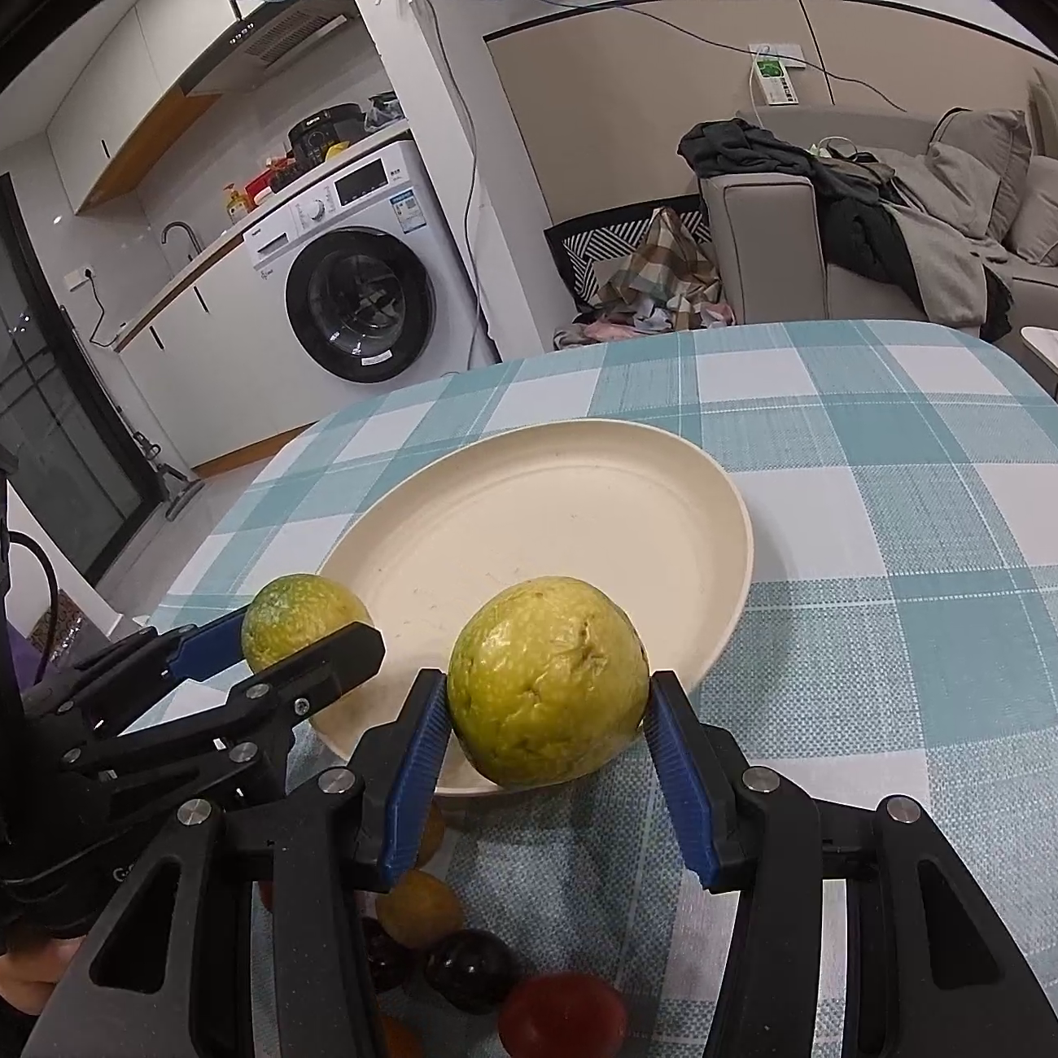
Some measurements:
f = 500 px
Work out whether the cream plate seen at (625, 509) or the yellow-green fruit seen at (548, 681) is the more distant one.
cream plate

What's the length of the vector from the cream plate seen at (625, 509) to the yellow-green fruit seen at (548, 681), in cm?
15.1

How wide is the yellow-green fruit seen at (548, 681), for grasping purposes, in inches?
1.8

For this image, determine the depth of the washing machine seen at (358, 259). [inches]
47.3

